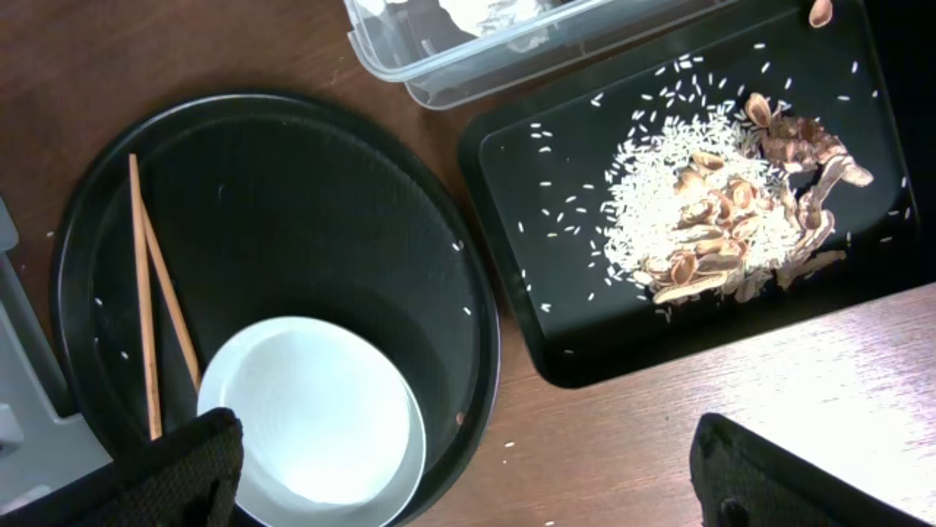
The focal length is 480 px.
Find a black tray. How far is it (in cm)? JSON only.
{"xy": [603, 337], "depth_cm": 33.7}
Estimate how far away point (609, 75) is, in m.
0.31
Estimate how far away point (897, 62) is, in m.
0.28
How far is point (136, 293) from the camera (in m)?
0.38
